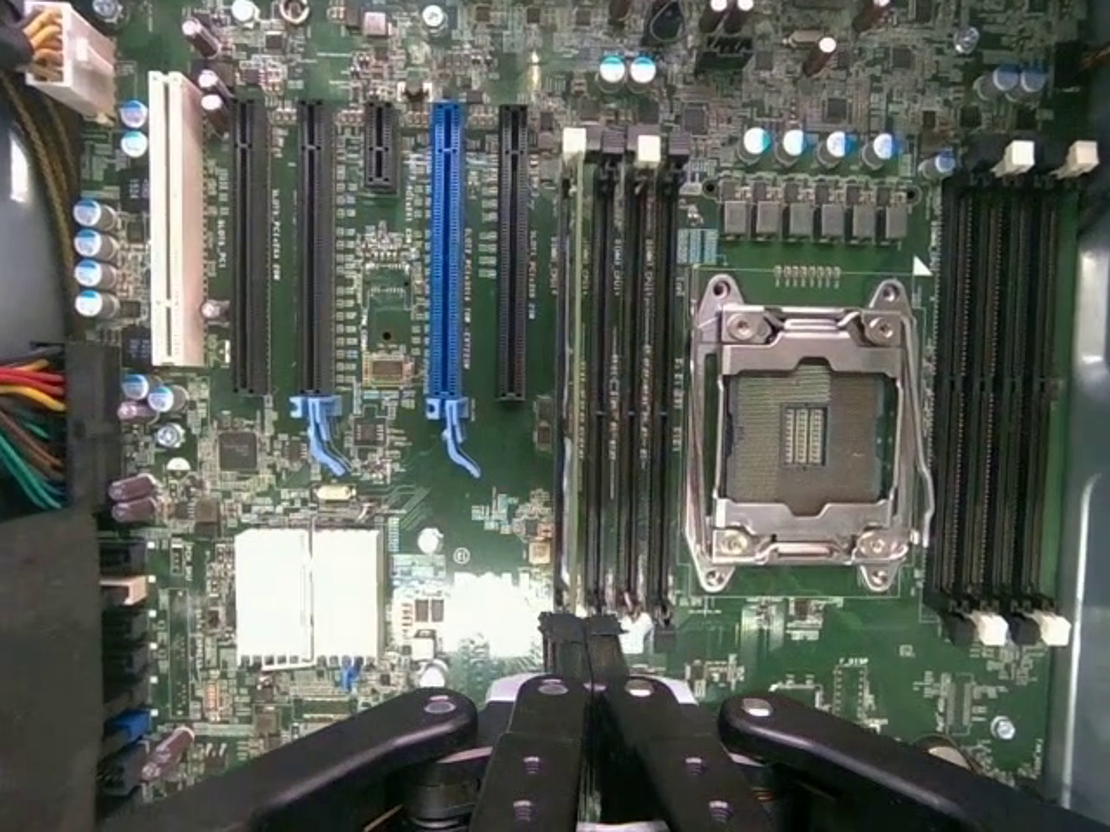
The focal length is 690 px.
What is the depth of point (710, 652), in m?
0.227
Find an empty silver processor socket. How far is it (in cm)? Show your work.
Location: (809, 434)
Edges: (809, 307), (809, 564)
Span in pixels = 564 - 307 = 257 px
Real span ≈ 8.3 cm
Depth = focal length · real span / span in pixels = 690 · 8.3 / 257 = 22.3 cm
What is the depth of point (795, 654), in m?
0.228
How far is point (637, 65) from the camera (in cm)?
20.7
